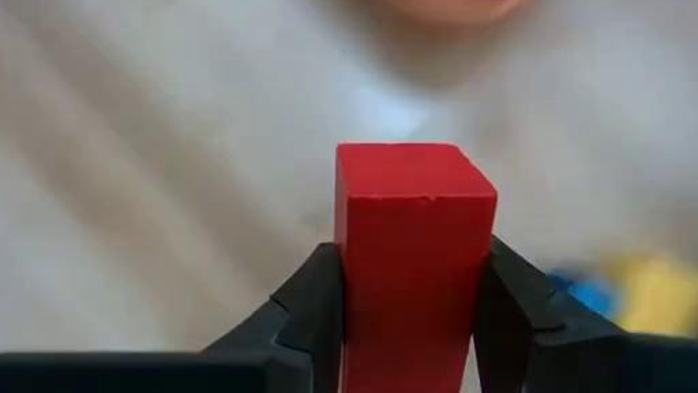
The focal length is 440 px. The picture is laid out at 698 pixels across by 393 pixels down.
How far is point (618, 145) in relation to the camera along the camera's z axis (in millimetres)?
217

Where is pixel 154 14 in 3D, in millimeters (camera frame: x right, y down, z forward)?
(-104, -97, 231)

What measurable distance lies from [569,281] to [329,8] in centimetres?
17.7

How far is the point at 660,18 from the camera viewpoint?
21.3 centimetres

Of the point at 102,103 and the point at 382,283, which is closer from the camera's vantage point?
the point at 382,283

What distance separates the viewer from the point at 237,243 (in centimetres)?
23.3

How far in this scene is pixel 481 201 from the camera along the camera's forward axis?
85 millimetres

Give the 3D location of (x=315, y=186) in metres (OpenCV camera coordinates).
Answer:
(-0.017, -0.005, 0.229)

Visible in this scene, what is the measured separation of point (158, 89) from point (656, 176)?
0.845 feet

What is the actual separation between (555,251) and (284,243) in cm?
13.7

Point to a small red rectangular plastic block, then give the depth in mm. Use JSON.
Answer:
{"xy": [413, 268], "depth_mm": 89}

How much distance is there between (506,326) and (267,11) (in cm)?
20.8

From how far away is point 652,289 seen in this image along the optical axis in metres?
0.19

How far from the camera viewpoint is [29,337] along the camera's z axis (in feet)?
0.80

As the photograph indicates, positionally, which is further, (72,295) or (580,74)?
(72,295)

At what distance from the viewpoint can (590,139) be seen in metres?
0.22

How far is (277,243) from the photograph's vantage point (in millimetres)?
231

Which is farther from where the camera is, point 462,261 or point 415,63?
point 415,63
